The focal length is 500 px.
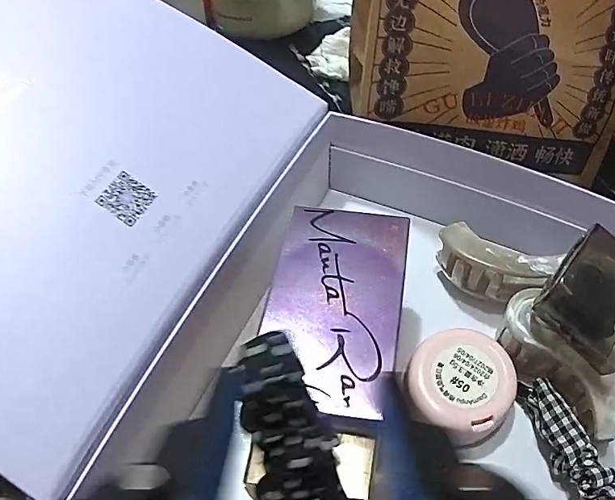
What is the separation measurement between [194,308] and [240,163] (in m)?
0.068

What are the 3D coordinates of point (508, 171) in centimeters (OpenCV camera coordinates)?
(9.9, -3.9, 22.9)

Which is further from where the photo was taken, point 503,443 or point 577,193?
point 577,193

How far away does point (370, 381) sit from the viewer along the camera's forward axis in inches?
6.31

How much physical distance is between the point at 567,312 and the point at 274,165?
138 mm

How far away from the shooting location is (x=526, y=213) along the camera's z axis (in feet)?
0.781

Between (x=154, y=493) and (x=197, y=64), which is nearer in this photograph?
(x=154, y=493)

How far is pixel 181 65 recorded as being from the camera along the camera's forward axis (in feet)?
0.732

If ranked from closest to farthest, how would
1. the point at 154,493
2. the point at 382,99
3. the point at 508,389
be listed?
the point at 154,493
the point at 508,389
the point at 382,99

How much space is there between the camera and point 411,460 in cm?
8.4

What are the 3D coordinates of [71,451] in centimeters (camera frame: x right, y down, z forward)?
(-7.8, 6.7, 14.1)

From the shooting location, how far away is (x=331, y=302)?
179 mm

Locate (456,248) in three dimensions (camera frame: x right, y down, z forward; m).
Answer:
(0.068, -0.001, 0.220)

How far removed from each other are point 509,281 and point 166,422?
16.1 centimetres

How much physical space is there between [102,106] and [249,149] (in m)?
0.069

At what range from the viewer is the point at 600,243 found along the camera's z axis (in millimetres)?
173

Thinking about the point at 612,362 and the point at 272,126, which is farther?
the point at 272,126

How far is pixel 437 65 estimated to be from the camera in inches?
8.87

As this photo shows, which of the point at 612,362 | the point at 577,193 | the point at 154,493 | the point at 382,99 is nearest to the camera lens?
the point at 154,493

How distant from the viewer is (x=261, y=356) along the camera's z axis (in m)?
0.141

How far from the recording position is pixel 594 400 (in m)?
0.173

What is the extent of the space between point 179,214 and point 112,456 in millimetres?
96

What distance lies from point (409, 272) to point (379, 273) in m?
0.071
